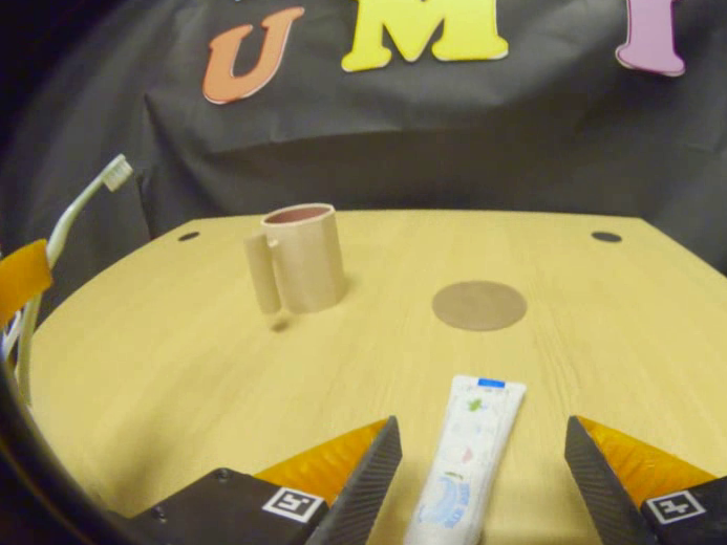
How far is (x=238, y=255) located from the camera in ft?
1.859

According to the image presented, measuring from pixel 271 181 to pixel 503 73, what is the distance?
0.589m

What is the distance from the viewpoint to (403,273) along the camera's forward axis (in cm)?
40.8

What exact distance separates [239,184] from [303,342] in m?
0.706

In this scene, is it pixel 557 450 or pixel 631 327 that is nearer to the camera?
pixel 557 450

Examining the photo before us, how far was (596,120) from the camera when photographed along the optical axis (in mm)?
461

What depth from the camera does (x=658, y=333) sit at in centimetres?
20.7

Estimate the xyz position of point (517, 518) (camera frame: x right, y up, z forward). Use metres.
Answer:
(0.060, -0.141, 0.113)

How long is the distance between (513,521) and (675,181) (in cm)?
70.8

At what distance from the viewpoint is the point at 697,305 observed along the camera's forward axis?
0.733 ft

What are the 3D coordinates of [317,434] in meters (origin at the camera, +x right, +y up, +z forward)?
(-0.039, -0.115, 0.196)

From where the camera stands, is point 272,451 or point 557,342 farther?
point 557,342

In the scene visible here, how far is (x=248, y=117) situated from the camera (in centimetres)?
76.8

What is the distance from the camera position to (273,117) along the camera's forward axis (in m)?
0.740

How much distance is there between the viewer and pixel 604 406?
6.36 inches

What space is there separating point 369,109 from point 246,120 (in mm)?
363

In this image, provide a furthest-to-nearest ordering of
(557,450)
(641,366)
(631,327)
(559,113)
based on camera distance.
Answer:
(559,113) → (631,327) → (641,366) → (557,450)

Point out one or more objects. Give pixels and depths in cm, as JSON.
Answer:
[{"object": "table", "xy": [655, 364], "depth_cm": 17.7}, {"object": "round coaster", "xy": [478, 305], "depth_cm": 31.1}]
